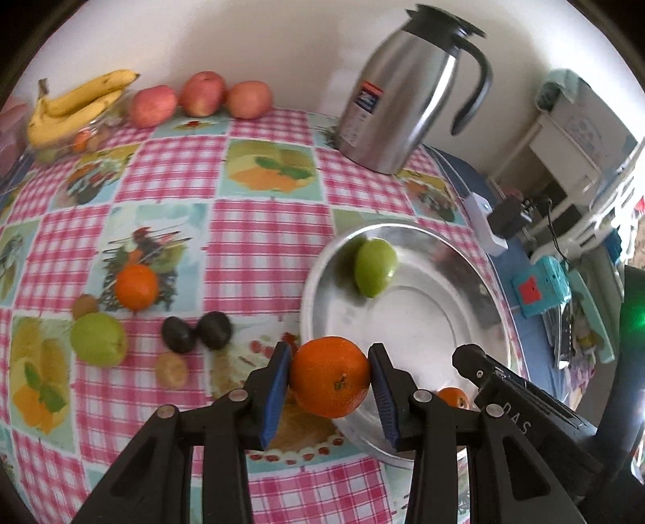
After a quarter turn clockwise of the image, which of the tangerine at [330, 368] or the steel kettle lies closer to the right edge?
=> the steel kettle
Scanning the photo bottom row first and moving up, which gets encountered later, the steel kettle or the tangerine at [330, 368]?
=> the steel kettle
Moving straight at a fixed speed, which of the steel kettle or the tangerine at [330, 368] would take the camera fewer seconds to touch?
=> the tangerine
Adding atmospheric haze in post, where far objects fade toward gray, which of the tangerine at [330, 368] or the green fruit at [377, 263] would keep more of its original color?
=> the tangerine
